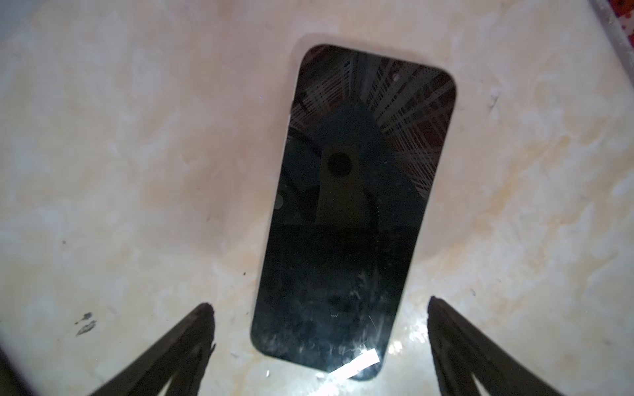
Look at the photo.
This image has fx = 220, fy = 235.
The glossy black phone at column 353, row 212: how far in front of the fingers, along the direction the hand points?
3.5 cm in the pointing direction.
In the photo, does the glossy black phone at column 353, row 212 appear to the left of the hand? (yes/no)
No.
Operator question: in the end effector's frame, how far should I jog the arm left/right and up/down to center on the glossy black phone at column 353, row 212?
Shift 1.8 cm to the right and 2.8 cm up.
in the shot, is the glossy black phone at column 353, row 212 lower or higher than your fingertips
The glossy black phone at column 353, row 212 is higher in the shot.
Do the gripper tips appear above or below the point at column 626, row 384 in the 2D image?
In the 2D image, the gripper tips are above the point at column 626, row 384.
